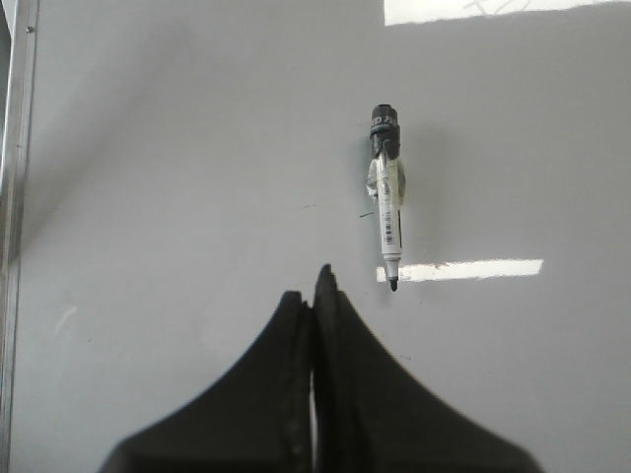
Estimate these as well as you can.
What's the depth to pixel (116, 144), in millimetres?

Pixel (116, 144) sits about 399 millimetres away.

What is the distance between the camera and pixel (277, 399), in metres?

Estimated at 0.07 metres.

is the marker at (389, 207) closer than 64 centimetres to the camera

Yes.

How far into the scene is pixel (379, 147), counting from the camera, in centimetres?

It's roughly 36 centimetres from the lens.

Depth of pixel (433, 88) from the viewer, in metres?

Roughly 0.39 metres.

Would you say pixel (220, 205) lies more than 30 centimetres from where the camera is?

Yes.

